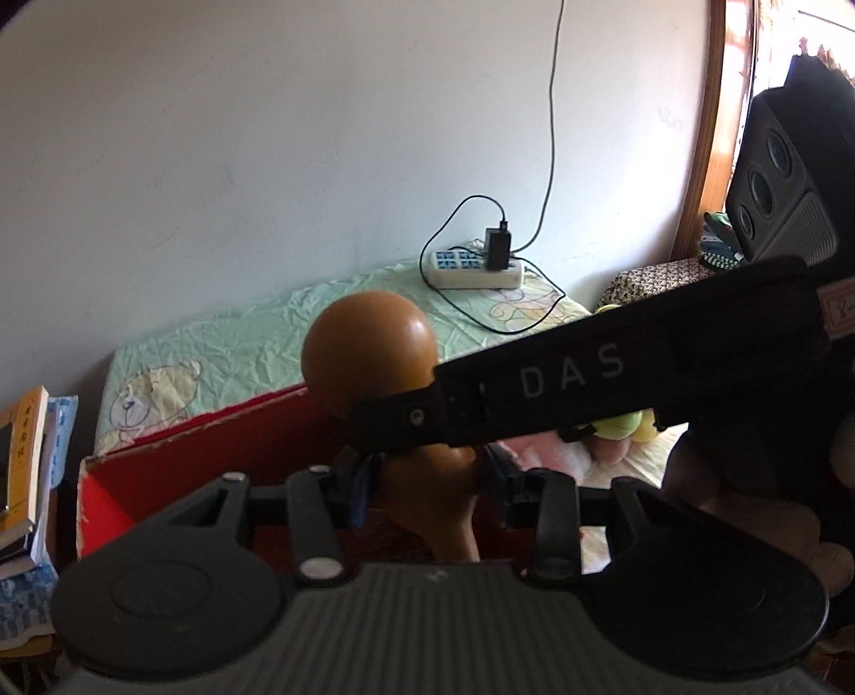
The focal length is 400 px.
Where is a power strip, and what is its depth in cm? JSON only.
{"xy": [449, 269], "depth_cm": 65.7}
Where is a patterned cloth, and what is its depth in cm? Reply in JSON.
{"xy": [639, 283], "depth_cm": 103.3}
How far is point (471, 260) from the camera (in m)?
0.68
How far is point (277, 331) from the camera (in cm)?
55.7
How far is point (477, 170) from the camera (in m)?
0.72
